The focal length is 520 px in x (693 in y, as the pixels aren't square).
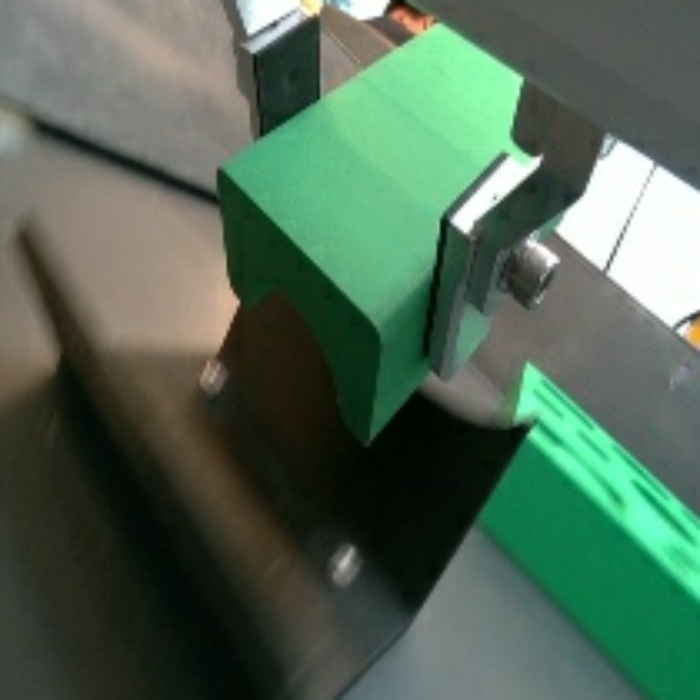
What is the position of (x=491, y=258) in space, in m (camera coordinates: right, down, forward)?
(0.027, -0.013, 0.101)

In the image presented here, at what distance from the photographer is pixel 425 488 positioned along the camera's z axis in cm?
18.3

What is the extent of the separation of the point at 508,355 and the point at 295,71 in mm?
493

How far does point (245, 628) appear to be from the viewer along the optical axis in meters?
0.136

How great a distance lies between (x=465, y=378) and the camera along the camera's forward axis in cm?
53.5

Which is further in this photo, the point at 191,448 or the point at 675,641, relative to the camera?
the point at 675,641

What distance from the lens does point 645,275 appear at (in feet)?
6.160

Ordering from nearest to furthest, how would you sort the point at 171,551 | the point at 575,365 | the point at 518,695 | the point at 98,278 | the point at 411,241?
the point at 411,241 < the point at 171,551 < the point at 518,695 < the point at 98,278 < the point at 575,365

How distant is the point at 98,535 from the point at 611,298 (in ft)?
1.803

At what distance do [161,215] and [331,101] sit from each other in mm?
223

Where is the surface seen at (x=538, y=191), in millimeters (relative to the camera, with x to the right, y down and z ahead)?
(35, -22, 98)

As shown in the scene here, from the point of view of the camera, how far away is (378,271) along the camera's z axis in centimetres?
11.2

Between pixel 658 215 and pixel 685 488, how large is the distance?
5.446 ft

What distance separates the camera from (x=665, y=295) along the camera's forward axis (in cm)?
184.2

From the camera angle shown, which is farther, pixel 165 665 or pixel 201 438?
pixel 201 438

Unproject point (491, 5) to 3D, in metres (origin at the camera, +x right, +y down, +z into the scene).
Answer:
(0.019, -0.034, 0.069)

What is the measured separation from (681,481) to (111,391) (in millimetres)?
546

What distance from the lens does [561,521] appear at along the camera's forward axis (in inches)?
11.07

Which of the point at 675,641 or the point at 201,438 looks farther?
the point at 675,641

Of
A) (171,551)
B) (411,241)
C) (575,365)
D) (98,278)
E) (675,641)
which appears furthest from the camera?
(575,365)

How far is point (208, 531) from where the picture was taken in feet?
0.492

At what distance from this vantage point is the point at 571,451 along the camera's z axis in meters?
0.327

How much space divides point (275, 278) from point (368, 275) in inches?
1.13
